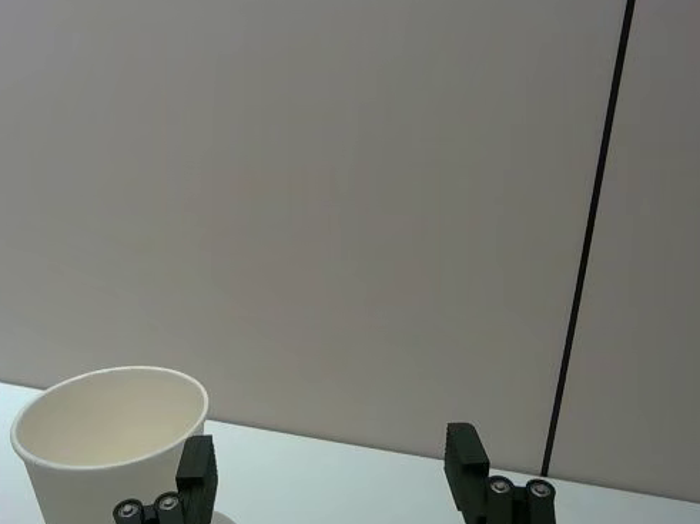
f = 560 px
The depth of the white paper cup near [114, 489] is 9 in.
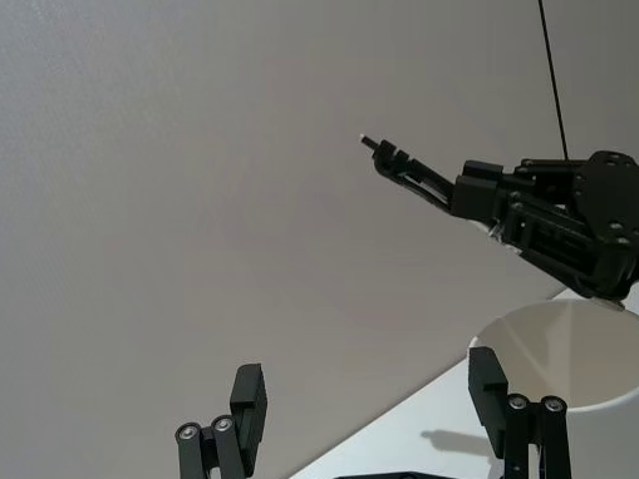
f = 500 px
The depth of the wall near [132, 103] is 11 in.
